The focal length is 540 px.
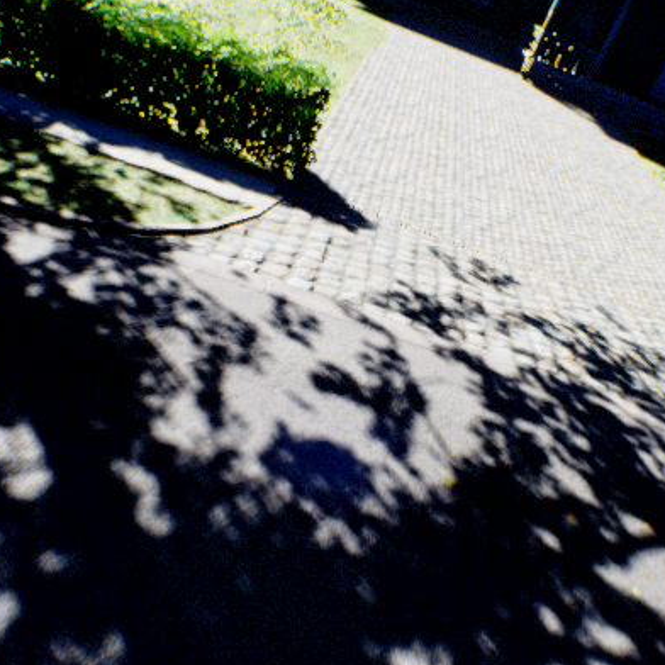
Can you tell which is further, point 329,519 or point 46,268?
point 46,268

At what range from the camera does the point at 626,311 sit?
9500mm

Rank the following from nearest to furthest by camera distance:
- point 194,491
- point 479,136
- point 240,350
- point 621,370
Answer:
point 194,491, point 240,350, point 621,370, point 479,136

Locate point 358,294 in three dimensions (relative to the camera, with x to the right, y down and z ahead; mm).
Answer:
(376, -526, 7327)

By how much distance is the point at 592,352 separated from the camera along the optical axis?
25.6 ft

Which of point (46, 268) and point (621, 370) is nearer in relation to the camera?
point (46, 268)

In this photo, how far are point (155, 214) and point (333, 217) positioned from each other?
9.36 ft

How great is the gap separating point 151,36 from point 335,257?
4.50 metres

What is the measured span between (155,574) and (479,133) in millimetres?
14097

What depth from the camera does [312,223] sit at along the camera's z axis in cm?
854

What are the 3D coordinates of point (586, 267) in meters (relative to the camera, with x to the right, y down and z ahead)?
(5.12, -1.32, 10.45)

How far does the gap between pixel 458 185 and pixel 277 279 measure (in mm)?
6275

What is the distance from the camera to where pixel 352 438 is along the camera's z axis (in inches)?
207

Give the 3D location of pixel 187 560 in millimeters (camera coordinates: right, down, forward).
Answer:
(-996, 1589, 3961)

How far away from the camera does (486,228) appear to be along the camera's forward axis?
34.4ft

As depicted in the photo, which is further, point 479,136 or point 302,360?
point 479,136

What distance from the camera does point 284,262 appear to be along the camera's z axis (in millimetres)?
7440

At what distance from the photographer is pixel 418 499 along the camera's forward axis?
4889 mm

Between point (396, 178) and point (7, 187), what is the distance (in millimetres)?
6774

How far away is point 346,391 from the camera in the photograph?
18.9 feet

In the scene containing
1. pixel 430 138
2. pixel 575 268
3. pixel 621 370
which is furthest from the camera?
pixel 430 138

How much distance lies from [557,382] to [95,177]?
681 centimetres

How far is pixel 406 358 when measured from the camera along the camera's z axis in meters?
6.50
